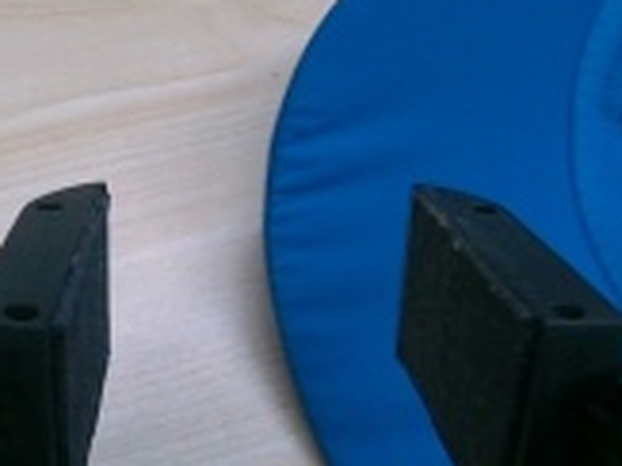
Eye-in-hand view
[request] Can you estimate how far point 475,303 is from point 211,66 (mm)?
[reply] Best guess: 124 millimeters.
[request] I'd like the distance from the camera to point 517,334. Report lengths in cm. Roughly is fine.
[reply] Close to 8 centimeters.
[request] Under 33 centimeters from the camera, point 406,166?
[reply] yep
